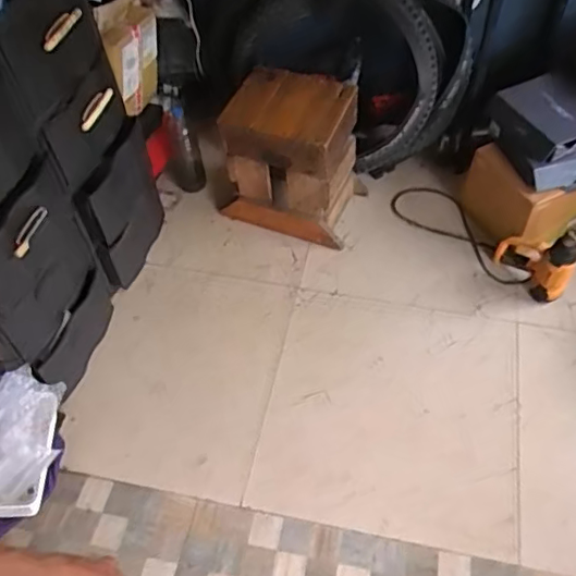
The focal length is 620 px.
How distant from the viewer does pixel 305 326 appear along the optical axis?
1.689 meters

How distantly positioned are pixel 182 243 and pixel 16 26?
84.1 centimetres

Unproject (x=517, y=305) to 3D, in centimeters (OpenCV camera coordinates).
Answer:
(62.2, 4.6, 167.5)

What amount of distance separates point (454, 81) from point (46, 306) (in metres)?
1.282

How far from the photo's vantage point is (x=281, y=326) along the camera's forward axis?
169.6cm

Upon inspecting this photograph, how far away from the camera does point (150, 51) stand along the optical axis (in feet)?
5.614

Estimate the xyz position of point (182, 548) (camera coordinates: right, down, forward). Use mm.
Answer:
(-224, 551, 1397)

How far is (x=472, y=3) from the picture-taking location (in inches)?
66.79

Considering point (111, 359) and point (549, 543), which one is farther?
point (111, 359)

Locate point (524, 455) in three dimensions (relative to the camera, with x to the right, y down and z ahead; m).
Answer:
(0.547, 0.385, 1.464)

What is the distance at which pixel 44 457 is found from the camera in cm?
127.8

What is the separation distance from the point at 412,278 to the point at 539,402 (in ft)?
1.515

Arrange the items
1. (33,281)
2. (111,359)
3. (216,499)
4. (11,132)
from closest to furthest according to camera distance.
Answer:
(11,132) < (33,281) < (216,499) < (111,359)

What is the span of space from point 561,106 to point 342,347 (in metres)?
0.878

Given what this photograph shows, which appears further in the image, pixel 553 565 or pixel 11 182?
pixel 553 565

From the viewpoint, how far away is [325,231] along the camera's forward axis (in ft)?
5.922

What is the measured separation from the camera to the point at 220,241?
1.841 m

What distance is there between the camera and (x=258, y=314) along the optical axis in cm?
171.0

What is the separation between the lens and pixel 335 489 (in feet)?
4.758

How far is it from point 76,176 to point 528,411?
119.8 centimetres

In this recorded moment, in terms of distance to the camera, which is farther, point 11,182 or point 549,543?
point 549,543

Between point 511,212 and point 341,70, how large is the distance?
27.73 inches

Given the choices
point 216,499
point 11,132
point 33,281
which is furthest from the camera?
point 216,499
